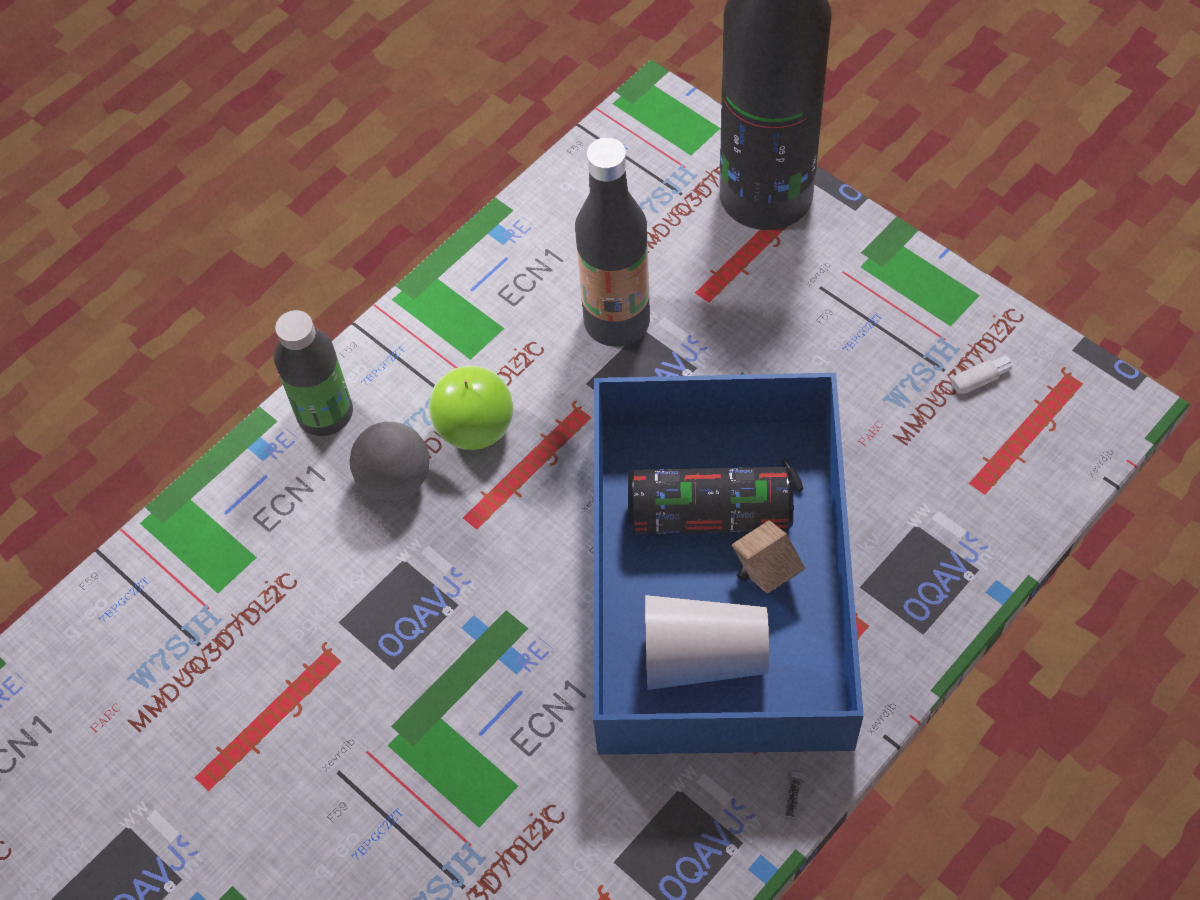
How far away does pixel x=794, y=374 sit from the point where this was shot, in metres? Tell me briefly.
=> About 1.42 m from the camera.
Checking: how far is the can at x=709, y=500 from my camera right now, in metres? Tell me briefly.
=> Around 1.39 m.
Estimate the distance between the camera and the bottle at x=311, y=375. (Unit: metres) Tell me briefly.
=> Close to 1.41 m.
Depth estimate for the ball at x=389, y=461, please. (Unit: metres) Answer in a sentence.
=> It's roughly 1.41 m from the lens.
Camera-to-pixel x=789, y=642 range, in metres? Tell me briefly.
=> Roughly 1.38 m.
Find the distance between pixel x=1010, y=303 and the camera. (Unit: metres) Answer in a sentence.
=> I'd estimate 1.53 m.
